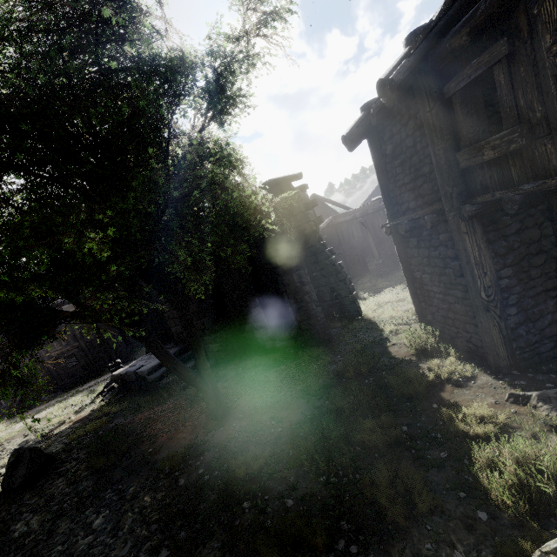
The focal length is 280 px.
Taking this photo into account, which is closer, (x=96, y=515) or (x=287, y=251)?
(x=96, y=515)

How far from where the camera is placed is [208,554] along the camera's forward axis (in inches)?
164

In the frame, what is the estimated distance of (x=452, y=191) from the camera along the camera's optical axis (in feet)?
18.6

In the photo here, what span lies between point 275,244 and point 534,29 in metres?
8.54

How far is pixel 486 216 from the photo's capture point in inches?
225

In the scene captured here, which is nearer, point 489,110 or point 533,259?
point 533,259

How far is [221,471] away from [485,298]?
21.4 ft

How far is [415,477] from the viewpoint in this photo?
13.6 feet

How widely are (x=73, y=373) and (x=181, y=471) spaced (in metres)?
21.0

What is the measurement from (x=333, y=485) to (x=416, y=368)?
3414mm

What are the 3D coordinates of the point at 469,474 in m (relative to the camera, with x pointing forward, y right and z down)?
(4.04, 2.77, 2.84)

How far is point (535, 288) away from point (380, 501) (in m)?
5.29

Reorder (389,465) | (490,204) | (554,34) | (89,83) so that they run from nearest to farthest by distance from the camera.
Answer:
(554,34)
(389,465)
(89,83)
(490,204)

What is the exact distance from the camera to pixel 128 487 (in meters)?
6.25

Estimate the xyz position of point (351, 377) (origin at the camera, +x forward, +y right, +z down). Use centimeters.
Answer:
(772, 202, 274)

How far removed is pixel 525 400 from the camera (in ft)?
16.2

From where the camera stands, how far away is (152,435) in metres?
8.12

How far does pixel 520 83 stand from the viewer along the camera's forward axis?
3969 millimetres

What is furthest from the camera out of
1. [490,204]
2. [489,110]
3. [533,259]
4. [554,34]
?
[489,110]

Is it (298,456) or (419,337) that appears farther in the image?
(419,337)

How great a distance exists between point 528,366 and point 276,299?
11.4 metres

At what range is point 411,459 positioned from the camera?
183 inches

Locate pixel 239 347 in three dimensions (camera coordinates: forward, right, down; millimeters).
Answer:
(13922, -1936, 3459)
